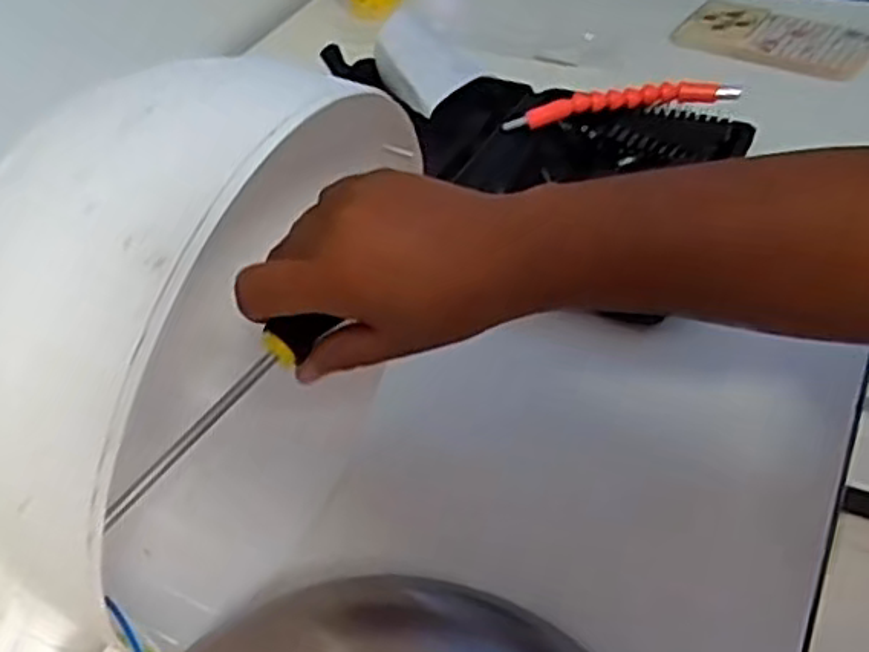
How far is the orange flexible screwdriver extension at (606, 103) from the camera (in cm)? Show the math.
Edges: (503, 124), (741, 90)
True size ≈ 17.6 cm
Apparent size = √((741 − 503)² + (124 − 90)²) = 240 px
Focal length ≈ 890 px
Distance from the camera = focal length × true size / apparent size = 890 × 17.6 / 240 = 65.3 cm
